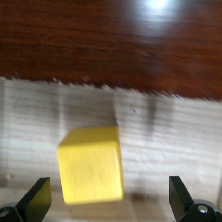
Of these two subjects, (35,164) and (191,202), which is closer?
(191,202)

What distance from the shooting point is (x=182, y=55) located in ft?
0.345

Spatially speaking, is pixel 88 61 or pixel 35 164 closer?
pixel 88 61

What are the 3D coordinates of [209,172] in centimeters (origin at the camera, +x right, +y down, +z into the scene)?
(10.4, 6.6, 20.8)

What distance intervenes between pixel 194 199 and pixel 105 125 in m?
0.125

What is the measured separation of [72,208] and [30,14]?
170 mm

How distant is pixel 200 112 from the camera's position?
196 mm

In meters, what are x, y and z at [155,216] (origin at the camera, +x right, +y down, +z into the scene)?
(0.043, 0.103, 0.195)

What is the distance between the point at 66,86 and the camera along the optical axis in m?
0.198

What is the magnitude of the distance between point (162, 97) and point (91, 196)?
0.358ft

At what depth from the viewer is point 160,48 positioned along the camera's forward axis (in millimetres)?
105

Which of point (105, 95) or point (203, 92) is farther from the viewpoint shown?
point (105, 95)

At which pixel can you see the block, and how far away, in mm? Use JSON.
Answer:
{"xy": [91, 165], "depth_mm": 152}

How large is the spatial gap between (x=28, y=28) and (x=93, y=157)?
95 millimetres

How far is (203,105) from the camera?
0.195 meters

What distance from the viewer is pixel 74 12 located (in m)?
0.104

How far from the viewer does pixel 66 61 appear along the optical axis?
10.8cm

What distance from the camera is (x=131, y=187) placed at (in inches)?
8.42
